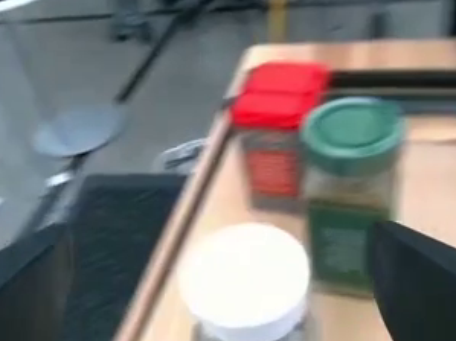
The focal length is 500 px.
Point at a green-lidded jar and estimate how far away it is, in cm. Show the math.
Location: (354, 125)
Edges: (304, 189), (395, 201)
Span in the image = sqrt((395 - 304)^2 + (201 - 189)^2) = 92 px
Real span: about 4.1 cm
Distance from the camera = focal length * real span / span in the image = 500 * 4.1 / 92 = 22.3 cm
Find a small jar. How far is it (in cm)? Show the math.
Location: (246, 267)
Edges: (191, 335), (311, 322)
Span in the image = sqrt((311 - 191)^2 + (335 - 322)^2) = 121 px
Real span: about 4.5 cm
Distance from the camera = focal length * real span / span in the image = 500 * 4.5 / 121 = 18.6 cm
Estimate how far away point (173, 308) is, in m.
0.297
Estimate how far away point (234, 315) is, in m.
0.164
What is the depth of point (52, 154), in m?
2.044
